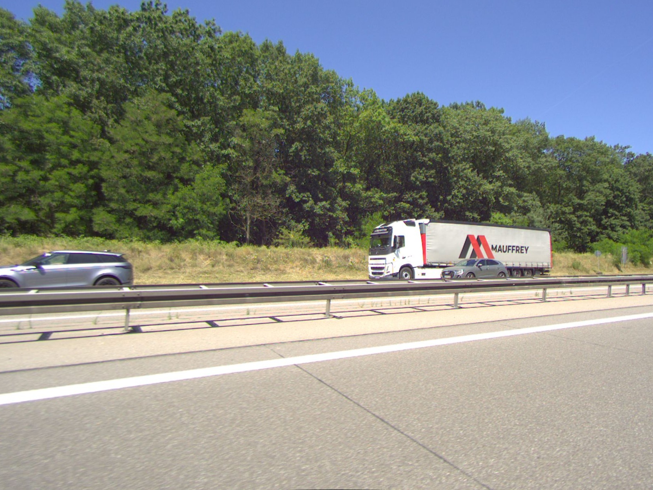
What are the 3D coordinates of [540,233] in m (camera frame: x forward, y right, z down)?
(31.86, 17.28, -0.91)

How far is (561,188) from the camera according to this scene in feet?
254

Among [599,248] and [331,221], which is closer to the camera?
[331,221]

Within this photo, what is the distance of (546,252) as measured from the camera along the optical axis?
32111 millimetres

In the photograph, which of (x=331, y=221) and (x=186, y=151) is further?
(x=331, y=221)

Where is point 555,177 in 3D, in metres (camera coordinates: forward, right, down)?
(74.00, 42.81, -12.23)

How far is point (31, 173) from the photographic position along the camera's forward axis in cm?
3118

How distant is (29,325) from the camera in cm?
736

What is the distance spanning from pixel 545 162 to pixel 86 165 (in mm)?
67795

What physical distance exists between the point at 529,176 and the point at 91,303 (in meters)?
82.2

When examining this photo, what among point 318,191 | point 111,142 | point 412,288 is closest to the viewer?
point 412,288

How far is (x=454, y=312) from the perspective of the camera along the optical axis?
9310mm

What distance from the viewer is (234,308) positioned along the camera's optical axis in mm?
9642

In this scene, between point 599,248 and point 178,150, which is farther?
point 599,248

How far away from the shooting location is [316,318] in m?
8.13

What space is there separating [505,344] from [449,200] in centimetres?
5849

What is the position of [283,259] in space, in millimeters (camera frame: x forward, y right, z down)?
(31008, -3299, 1052)

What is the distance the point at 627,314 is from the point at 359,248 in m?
27.1

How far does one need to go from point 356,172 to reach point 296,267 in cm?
2356

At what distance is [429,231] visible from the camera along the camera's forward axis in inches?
1027

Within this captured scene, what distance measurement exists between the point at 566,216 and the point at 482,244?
5423 centimetres

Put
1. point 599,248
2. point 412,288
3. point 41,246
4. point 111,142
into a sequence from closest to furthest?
point 412,288 < point 41,246 < point 111,142 < point 599,248

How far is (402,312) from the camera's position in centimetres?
919
